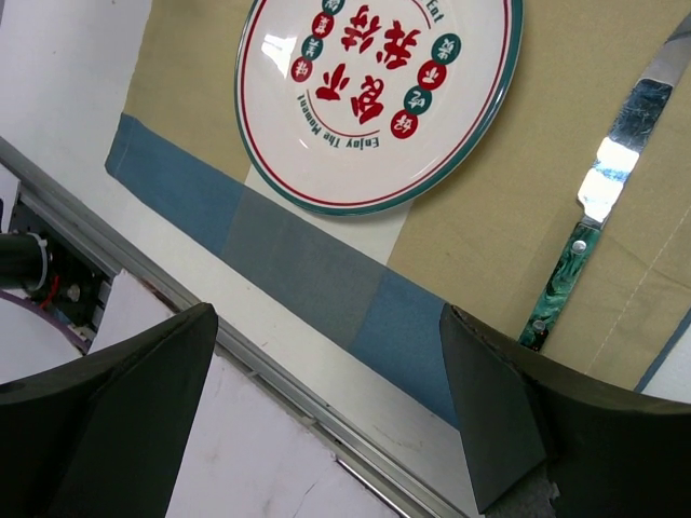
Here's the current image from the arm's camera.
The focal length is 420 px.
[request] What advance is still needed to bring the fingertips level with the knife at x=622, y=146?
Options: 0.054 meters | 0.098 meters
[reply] 0.098 meters
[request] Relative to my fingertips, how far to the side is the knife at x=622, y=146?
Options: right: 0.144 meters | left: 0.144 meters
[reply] right: 0.144 meters
